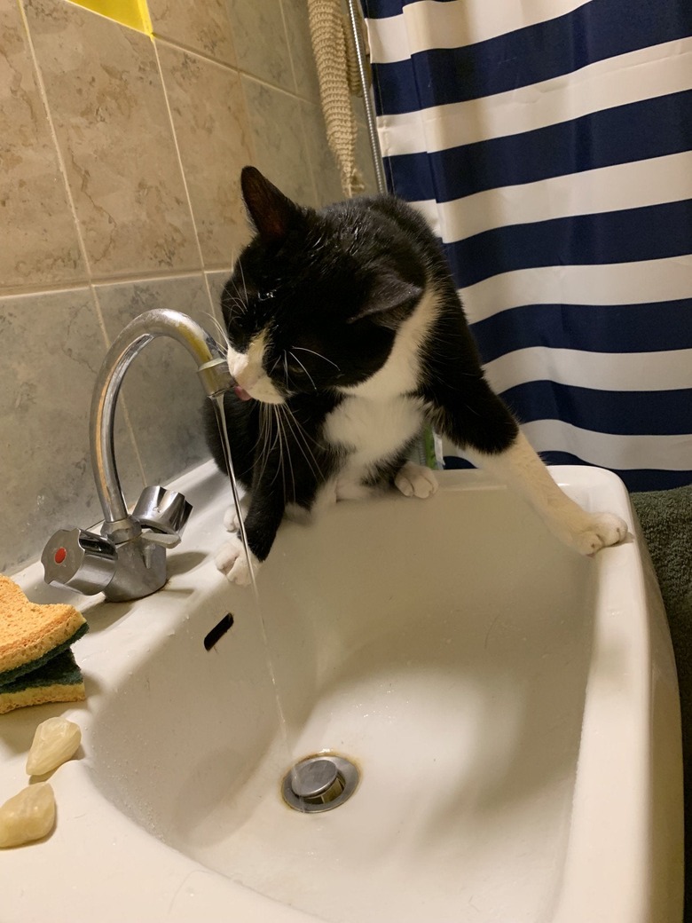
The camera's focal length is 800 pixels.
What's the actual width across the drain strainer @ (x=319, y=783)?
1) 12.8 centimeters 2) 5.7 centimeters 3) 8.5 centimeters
2
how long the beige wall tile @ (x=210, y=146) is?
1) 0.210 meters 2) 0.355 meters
1
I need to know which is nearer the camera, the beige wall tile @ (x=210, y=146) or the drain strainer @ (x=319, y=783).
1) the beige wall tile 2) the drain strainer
2
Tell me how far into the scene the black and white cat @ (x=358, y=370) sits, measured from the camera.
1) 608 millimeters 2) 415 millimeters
1
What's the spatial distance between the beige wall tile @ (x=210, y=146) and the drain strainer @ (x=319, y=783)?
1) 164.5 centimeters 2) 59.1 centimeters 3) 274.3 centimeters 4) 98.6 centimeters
2
